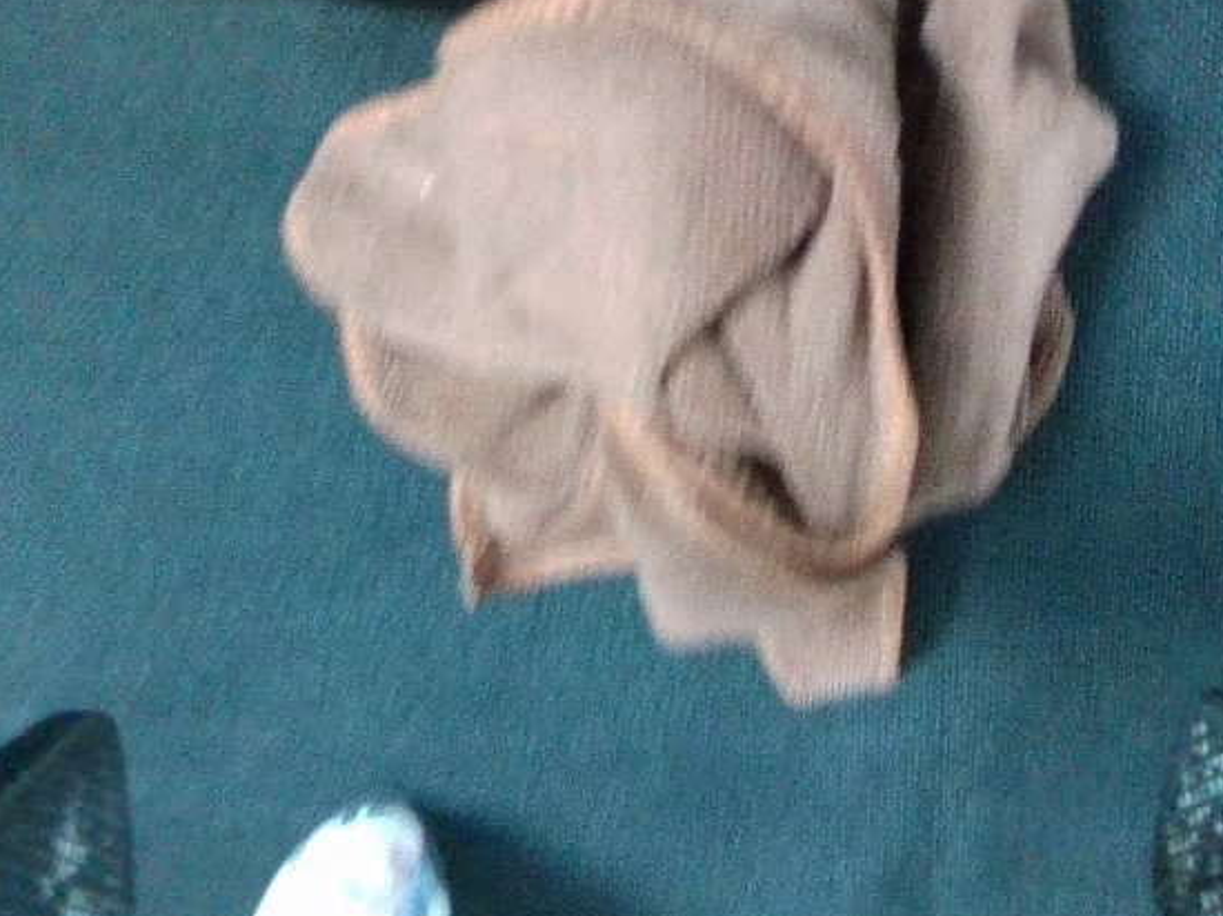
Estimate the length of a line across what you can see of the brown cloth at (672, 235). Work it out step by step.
Physical size ≈ 13.4 cm
Edge pixels: (336, 125), (1063, 364)
Size in pixels = √((1063 − 336)² + (364 − 125)²) = 765 px
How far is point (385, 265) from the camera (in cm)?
22.9
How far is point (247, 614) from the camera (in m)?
0.28
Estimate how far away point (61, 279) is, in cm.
26.1
